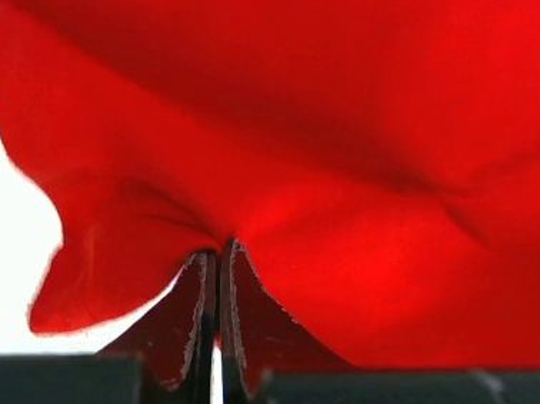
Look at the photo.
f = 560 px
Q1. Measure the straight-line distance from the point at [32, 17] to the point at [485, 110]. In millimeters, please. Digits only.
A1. 210

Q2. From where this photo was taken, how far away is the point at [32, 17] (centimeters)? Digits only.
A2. 21.1

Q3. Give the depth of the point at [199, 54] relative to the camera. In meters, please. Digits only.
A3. 0.233

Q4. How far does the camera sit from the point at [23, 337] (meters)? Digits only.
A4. 0.277

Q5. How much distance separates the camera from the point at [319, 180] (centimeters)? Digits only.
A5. 25.6

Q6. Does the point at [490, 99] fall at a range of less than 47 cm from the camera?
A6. Yes.

